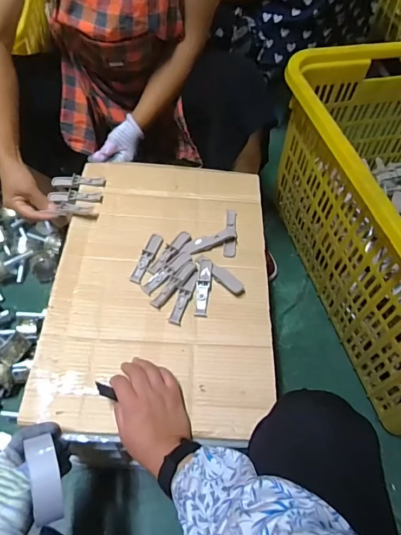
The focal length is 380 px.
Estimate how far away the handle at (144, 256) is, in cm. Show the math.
Edge pixels: (158, 234), (134, 283)
Physical size ≈ 9.1 cm
Apparent size = sqrt((158 - 134)^2 + (283 - 234)^2) = 55 px
Depth = focal length * physical size / apparent size = 380 * 9.1 / 55 = 62.9 cm
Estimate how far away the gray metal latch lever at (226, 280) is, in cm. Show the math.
Edge pixels: (212, 268), (243, 293)
Physical size ≈ 6.6 cm
Apparent size = sqrt((243 - 212)^2 + (293 - 268)^2) = 40 px
Depth = focal length * physical size / apparent size = 380 * 6.6 / 40 = 62.7 cm
